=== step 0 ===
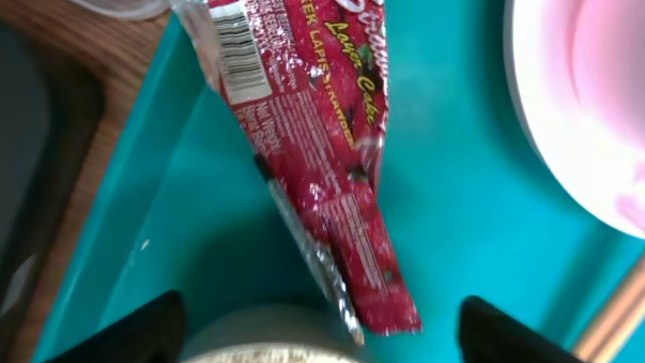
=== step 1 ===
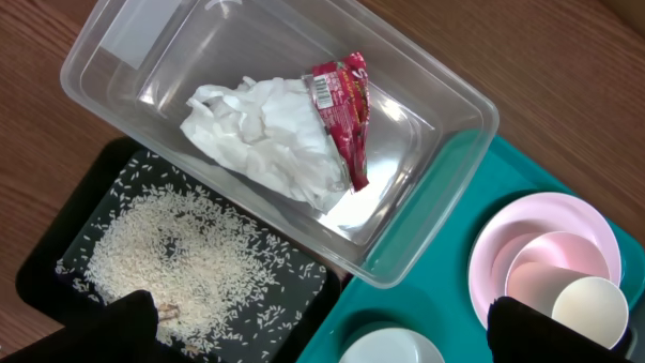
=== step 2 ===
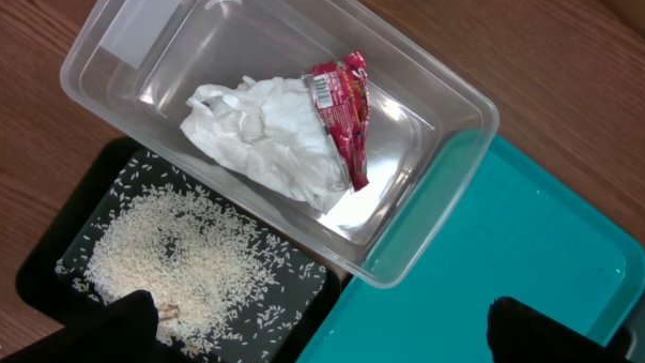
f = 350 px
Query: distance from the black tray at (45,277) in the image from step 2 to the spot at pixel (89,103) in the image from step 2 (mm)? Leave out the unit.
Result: 213
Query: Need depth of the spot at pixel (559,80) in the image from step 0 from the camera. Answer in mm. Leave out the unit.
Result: 135
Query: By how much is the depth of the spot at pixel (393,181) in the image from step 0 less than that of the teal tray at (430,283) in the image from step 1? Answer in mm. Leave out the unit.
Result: 250
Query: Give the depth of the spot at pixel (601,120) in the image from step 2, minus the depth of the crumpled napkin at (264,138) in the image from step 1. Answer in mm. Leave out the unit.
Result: 69
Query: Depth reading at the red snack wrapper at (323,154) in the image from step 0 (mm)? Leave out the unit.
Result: 110
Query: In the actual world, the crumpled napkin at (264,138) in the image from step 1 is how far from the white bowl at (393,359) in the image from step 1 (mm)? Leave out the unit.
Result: 286
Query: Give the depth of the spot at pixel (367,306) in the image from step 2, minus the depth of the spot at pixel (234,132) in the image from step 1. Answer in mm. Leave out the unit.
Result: 54
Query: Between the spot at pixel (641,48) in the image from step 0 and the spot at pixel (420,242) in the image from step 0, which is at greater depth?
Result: spot at pixel (420,242) in the image from step 0
